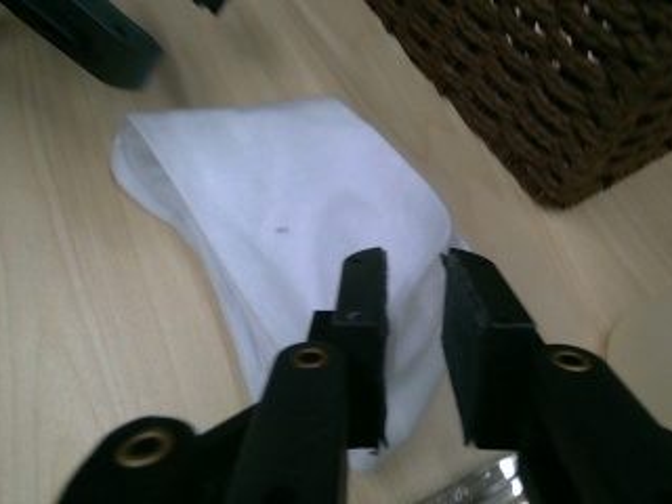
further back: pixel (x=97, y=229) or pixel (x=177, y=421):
pixel (x=97, y=229)
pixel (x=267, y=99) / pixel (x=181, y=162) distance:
6.9 cm
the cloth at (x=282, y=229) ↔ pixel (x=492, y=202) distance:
9.6 cm
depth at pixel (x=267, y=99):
22.7 cm
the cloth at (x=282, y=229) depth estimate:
16.9 cm
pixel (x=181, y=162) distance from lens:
17.7 cm
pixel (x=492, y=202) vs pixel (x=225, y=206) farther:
pixel (x=492, y=202)
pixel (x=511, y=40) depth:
17.5 cm
